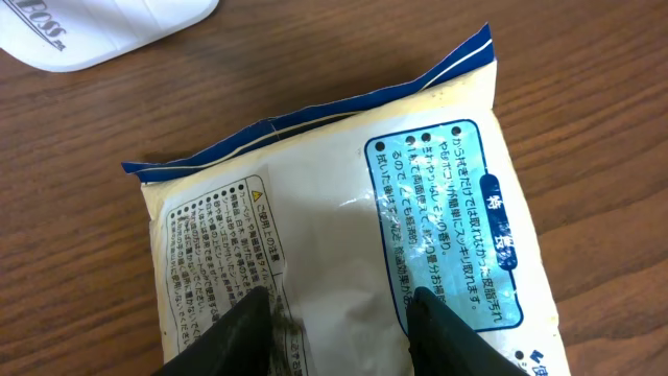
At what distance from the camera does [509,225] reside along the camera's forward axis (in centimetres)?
8.2

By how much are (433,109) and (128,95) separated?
5.07 inches

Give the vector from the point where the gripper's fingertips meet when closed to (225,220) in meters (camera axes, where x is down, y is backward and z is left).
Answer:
(-0.025, -0.001, 0.031)

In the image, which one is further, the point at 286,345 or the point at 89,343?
the point at 89,343

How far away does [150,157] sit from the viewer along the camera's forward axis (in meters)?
0.136

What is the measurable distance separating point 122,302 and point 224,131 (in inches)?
2.90

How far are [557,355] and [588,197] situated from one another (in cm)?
8.7

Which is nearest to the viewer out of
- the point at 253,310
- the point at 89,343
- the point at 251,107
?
the point at 253,310

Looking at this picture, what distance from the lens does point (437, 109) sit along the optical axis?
89mm

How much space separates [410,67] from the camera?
0.509 feet

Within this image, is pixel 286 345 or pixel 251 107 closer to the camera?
pixel 286 345

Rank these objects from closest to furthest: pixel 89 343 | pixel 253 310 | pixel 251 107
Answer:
pixel 253 310 < pixel 89 343 < pixel 251 107

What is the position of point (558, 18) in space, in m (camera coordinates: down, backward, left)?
(-0.086, -0.169, -0.112)

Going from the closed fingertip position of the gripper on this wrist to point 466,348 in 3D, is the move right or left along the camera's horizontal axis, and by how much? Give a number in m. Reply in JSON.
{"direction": "right", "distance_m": 0.025}

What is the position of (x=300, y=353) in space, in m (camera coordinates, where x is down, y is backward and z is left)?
(0.043, -0.088, 0.010)

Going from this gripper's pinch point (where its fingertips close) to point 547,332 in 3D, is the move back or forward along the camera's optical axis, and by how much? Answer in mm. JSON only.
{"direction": "back", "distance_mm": 17}

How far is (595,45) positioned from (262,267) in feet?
0.617

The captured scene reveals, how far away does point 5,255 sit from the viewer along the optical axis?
12.1 centimetres

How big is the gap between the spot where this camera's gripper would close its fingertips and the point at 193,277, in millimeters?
41

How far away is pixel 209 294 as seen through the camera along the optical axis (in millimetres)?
95

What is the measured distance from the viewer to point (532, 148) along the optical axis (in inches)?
5.69

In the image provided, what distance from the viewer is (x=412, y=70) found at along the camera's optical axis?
155 millimetres

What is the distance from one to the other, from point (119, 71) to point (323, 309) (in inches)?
5.43

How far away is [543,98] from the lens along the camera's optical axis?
0.502 feet

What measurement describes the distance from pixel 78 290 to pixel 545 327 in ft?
0.478

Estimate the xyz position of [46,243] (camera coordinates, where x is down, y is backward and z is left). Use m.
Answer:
(0.020, -0.123, 0.107)

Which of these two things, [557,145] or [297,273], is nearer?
[297,273]
